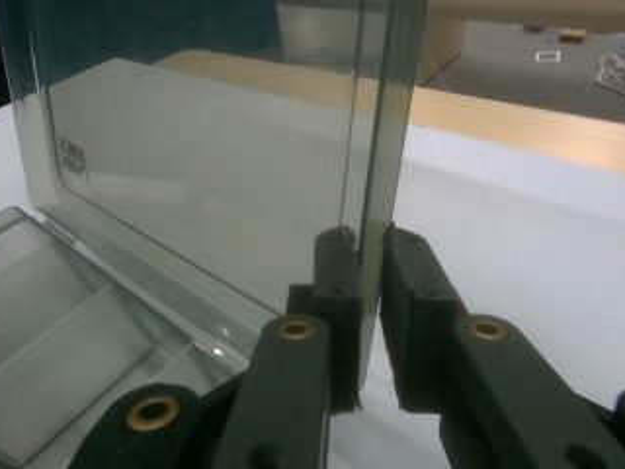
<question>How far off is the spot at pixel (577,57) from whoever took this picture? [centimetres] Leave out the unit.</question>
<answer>173.7</answer>
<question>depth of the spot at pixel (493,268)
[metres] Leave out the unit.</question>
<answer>0.191</answer>
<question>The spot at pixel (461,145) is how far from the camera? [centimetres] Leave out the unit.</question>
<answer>26.8</answer>
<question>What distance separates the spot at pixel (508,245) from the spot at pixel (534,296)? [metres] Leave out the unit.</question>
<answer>0.031</answer>
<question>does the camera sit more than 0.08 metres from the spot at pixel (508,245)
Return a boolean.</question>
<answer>true</answer>
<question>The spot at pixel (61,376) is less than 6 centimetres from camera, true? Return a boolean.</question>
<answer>false</answer>
